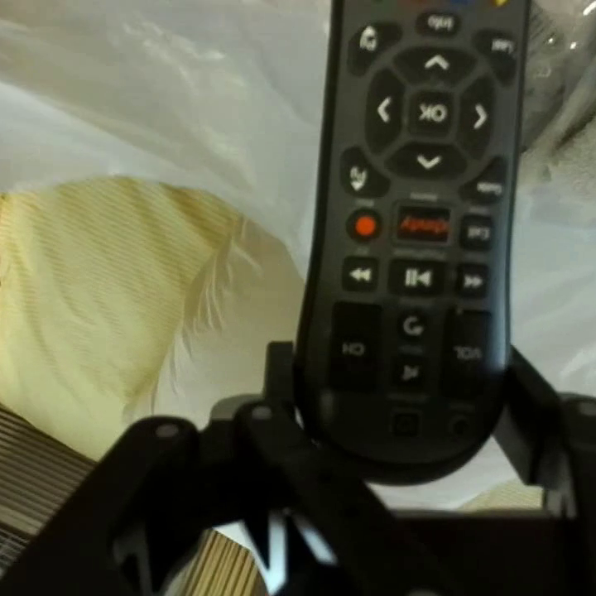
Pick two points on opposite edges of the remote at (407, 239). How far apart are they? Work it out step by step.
True span ≈ 4.4 cm
Endpoints: (313, 234), (510, 245)
Span in the image = √((510 - 313)² + (245 - 234)²) = 197 px
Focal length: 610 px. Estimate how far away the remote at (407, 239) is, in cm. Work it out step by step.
Depth = focal length · true span / span in the image = 610 · 4.4 / 197 = 13.6 cm
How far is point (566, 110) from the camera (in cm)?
25.1
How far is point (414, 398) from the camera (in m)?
0.139
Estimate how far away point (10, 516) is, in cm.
103.3
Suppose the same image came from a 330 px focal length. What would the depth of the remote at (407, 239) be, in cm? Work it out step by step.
Depth = focal length · true span / span in the image = 330 · 4.4 / 197 = 7.4 cm
